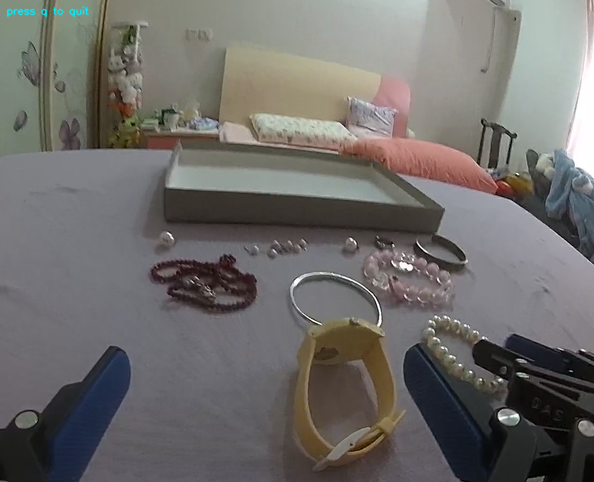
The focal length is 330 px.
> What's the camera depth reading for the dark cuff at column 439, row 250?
14.1 inches
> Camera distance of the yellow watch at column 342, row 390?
6.7 inches
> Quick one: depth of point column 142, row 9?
65.5 inches
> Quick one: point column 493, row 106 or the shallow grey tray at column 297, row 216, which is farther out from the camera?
point column 493, row 106
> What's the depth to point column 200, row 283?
8.9 inches
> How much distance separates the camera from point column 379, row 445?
5.5 inches
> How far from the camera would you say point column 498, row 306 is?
11.0 inches
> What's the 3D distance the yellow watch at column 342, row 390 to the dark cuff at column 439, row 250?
9.7 inches
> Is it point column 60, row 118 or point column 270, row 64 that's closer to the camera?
point column 60, row 118
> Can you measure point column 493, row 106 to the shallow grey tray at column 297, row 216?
133.7 inches
